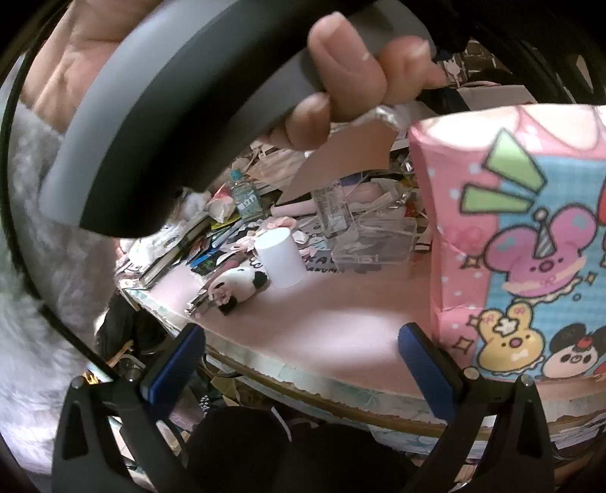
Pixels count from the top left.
the surface at (318, 276) camera depth = 9.6in.
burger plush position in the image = Not found.
can see the white cup = Yes.
panda plush in frame = Yes.
